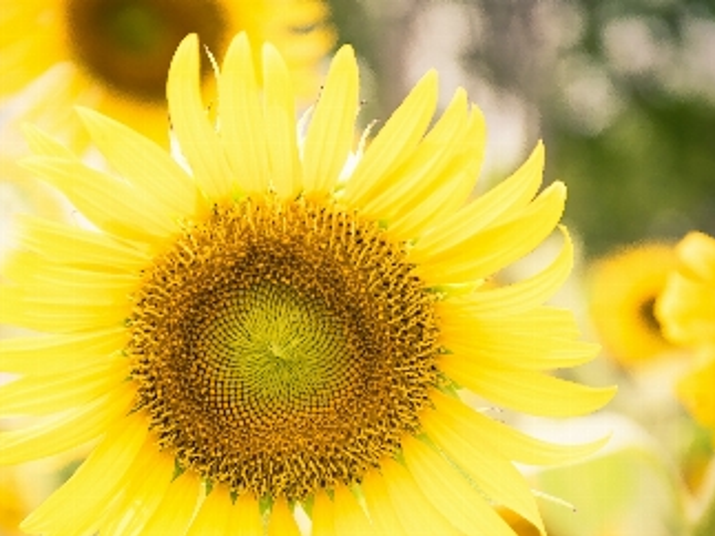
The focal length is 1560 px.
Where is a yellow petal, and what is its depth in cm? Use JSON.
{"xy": [505, 435], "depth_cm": 48.9}
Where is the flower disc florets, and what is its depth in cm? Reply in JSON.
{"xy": [284, 346], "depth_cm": 50.4}
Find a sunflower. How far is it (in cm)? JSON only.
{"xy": [282, 355], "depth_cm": 50.3}
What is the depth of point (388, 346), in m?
0.49
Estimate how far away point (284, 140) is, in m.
0.45
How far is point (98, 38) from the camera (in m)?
0.60
